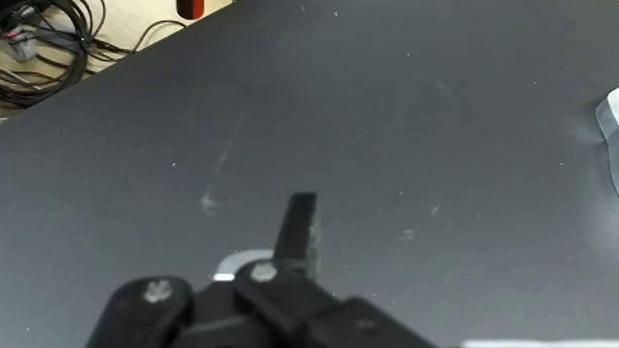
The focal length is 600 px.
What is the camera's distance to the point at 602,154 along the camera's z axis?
44.4cm

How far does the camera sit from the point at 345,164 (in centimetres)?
40.4

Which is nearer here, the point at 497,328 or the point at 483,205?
the point at 497,328

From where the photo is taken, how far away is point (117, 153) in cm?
38.2

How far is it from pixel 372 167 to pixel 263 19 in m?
0.148

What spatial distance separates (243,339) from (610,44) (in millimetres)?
506

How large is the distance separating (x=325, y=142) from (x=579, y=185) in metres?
0.192

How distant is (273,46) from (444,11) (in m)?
0.156

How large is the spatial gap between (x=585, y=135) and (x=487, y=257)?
14.7cm

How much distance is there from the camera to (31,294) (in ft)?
1.099

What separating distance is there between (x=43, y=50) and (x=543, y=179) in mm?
1179

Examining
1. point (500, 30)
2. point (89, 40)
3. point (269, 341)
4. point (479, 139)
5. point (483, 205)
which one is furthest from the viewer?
point (89, 40)

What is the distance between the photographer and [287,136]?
0.407 metres

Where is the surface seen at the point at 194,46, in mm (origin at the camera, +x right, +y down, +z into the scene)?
(-82, -92, 433)

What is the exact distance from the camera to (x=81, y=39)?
1300 millimetres

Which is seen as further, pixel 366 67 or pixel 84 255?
pixel 366 67

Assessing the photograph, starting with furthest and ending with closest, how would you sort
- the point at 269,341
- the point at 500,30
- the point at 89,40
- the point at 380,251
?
the point at 89,40
the point at 500,30
the point at 380,251
the point at 269,341

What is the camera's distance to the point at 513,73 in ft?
1.545

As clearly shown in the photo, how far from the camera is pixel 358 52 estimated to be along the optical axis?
45.6cm

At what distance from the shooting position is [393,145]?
0.417m

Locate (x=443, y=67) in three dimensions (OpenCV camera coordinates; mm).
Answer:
(106, -85, 461)

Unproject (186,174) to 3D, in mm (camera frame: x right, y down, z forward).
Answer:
(-76, 0, 382)

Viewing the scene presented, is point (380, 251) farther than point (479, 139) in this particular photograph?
No
